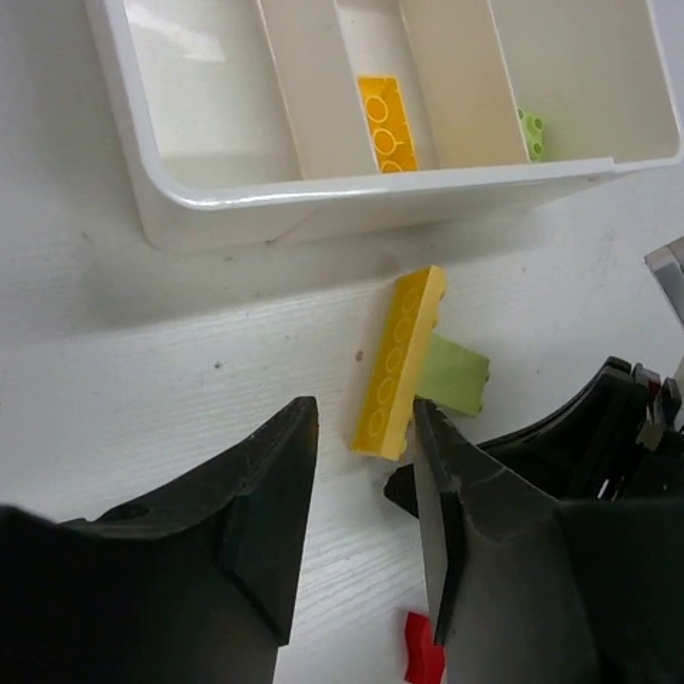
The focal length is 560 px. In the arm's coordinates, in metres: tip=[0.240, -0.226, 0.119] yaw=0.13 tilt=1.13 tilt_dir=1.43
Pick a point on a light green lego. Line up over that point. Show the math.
Light green lego: pixel (455, 371)
Where the gripper would land: (251, 424)
Error right in the picture: about 0.090 m
Error up in the picture: about 0.026 m
Picture right, in the arm's axes = (cos(yaw), sin(yaw)) = (cos(0.13), sin(0.13)) = (0.992, 0.130)
Picture up, in the arm's axes = (-sin(yaw), cos(yaw)) = (-0.130, 0.992)
Move = error right * picture right + error up * picture up = 0.090 * (0.992, 0.130) + 0.026 * (-0.130, 0.992) = (0.086, 0.037) m
Target = tip + move = (0.240, -0.226) + (0.086, 0.037) = (0.326, -0.189) m
Length of the move = sqrt(0.086^2 + 0.037^2) = 0.094 m
Lined up before the move (within 0.02 m)? 0.094 >= 0.02, so no
